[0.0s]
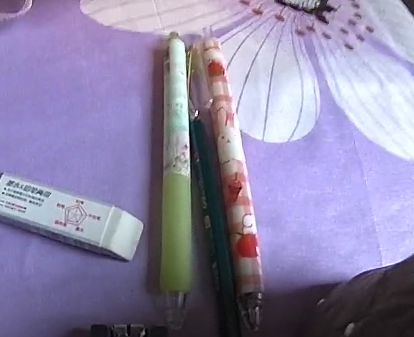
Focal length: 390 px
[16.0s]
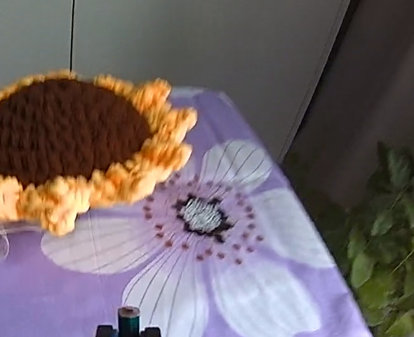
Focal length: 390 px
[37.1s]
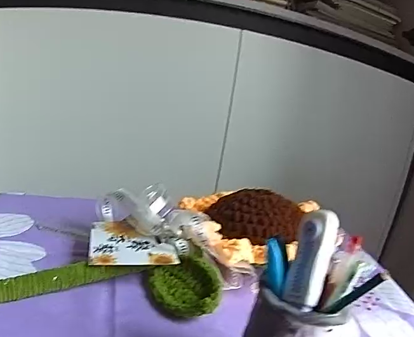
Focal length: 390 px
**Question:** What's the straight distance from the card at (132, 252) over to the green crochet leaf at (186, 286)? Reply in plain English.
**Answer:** Somewhere around 0.067 meters.

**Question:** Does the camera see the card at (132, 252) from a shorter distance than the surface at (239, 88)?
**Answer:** yes

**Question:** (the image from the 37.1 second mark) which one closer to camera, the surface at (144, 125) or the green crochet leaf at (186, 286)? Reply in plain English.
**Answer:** The green crochet leaf at (186, 286).

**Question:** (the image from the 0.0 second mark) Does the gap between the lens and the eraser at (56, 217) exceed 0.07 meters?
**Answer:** yes

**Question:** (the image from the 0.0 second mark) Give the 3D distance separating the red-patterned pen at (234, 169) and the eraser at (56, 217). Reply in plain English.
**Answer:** Around 0.067 meters, point to point.

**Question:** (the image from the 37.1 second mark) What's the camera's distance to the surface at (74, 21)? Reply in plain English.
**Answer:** Approximately 0.667 meters.

